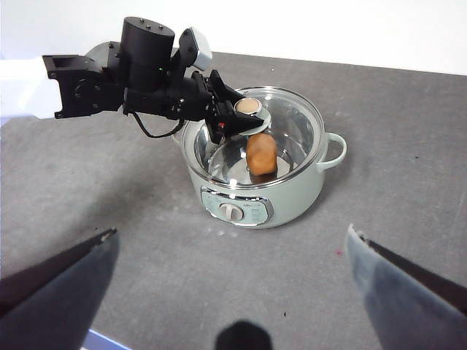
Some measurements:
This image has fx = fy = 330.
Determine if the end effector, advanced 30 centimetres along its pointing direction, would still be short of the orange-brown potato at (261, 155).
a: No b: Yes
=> b
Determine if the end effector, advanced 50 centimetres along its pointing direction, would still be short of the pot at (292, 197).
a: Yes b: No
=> b
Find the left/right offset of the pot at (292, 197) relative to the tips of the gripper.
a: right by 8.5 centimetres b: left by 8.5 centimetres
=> a
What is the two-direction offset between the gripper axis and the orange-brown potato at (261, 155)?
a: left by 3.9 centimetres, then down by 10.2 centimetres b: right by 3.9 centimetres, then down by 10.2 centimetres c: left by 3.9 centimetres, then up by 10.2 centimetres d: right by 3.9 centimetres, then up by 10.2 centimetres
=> b
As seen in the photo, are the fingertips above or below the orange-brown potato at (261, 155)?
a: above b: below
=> b
